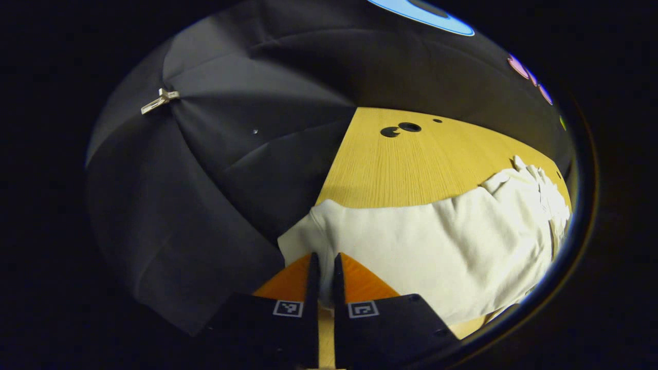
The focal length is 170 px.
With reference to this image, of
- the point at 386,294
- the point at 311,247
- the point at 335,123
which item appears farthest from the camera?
the point at 335,123

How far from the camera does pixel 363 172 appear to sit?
225mm

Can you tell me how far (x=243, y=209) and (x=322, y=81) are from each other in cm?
44.1

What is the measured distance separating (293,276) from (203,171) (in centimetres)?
36.6

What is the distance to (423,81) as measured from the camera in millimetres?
264

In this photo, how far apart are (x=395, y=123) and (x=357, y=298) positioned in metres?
0.381

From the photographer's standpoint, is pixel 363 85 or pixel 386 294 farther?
pixel 363 85

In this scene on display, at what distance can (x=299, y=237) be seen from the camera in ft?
0.521

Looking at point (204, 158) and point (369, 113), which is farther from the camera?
point (369, 113)

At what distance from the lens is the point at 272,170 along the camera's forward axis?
421 mm

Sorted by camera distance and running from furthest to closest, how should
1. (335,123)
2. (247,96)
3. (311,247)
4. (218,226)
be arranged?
(335,123)
(218,226)
(247,96)
(311,247)

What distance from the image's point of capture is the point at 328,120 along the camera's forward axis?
1.357ft

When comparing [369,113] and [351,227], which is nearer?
[351,227]

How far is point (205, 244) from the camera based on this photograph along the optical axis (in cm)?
32.0

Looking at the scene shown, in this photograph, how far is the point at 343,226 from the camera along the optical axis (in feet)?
0.543

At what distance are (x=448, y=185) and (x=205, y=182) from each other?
48.6 cm

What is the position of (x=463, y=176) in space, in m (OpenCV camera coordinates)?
(0.215, -0.022, 0.194)

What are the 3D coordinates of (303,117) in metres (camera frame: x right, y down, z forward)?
(-0.061, -0.208, 0.385)

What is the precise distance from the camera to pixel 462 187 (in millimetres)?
178

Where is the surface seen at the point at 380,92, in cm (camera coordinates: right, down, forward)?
(13.9, -28.2, 34.4)

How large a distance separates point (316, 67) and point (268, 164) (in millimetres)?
311

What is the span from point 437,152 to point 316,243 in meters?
0.265

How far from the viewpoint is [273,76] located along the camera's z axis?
11.20 inches
